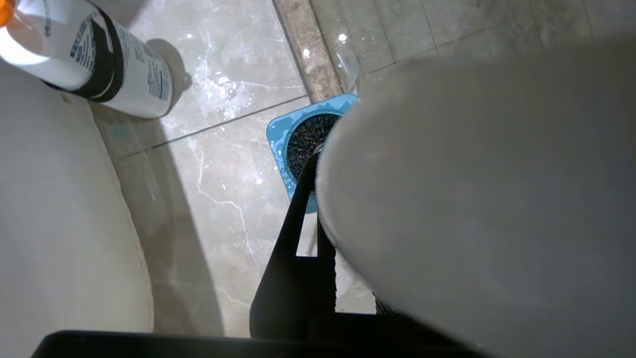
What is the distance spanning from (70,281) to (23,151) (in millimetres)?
145

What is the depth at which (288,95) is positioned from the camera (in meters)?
0.472

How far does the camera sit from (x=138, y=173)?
460 millimetres

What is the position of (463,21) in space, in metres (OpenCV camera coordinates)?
(0.219, -0.242, 0.483)

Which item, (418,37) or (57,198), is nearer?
(57,198)

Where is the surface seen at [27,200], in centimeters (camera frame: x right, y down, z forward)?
(-29.3, 2.1, 31.9)

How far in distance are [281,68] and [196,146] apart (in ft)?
0.557

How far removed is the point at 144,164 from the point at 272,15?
0.929 ft

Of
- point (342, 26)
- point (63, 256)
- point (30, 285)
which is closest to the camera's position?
point (30, 285)

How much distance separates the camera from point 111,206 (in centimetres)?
43.6

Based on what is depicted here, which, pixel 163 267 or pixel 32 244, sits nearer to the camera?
pixel 32 244

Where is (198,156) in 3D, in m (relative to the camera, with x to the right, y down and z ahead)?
(-0.175, -0.034, 0.467)

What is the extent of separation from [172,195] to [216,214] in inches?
2.70

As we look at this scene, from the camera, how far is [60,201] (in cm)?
35.8

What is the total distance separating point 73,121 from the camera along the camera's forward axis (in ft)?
1.384

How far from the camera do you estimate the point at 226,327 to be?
1.585 feet

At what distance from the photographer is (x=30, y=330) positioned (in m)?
0.278

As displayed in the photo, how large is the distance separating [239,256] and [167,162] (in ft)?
0.567

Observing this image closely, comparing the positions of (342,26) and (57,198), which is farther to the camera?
(342,26)

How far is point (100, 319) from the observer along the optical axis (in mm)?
366

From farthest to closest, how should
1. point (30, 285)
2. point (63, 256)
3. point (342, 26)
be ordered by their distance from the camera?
1. point (342, 26)
2. point (63, 256)
3. point (30, 285)

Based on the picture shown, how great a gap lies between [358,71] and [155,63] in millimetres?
273

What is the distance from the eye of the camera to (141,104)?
396 mm
